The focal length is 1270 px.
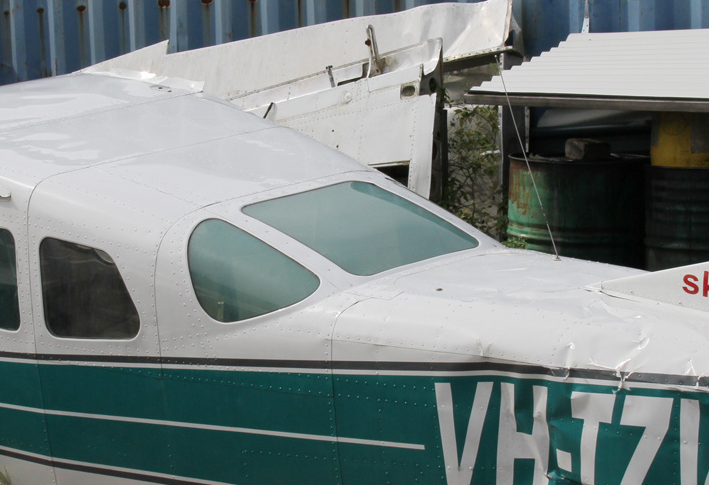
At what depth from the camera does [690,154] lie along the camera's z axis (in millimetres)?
6604

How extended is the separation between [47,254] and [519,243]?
3134 millimetres

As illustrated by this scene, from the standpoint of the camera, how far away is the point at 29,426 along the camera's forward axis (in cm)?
506

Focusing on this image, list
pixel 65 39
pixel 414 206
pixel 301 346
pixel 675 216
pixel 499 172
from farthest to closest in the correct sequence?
pixel 65 39
pixel 499 172
pixel 675 216
pixel 414 206
pixel 301 346

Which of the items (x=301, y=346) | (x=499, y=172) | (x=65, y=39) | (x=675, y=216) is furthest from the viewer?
(x=65, y=39)

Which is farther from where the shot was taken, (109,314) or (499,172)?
(499,172)

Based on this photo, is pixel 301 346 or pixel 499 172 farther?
pixel 499 172

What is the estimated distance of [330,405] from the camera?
14.3 ft

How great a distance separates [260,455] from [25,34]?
651cm

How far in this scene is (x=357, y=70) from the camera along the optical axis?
809cm

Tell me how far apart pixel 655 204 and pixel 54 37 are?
531cm

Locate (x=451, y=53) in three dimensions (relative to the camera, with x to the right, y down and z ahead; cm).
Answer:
(60, -117, 796)

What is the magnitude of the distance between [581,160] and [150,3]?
12.8ft

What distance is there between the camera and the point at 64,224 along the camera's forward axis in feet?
16.0

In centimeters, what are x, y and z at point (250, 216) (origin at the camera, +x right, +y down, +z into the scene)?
(-40, -10, 484)

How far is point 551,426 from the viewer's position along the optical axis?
13.0 ft

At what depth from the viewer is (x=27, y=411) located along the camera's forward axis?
505cm

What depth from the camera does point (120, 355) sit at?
15.7ft

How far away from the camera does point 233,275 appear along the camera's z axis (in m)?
4.63

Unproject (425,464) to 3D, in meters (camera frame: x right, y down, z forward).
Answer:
(0.24, 0.74, 4.19)

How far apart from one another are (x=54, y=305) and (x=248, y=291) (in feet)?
2.80

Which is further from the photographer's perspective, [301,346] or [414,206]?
[414,206]

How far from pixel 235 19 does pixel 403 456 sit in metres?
5.54
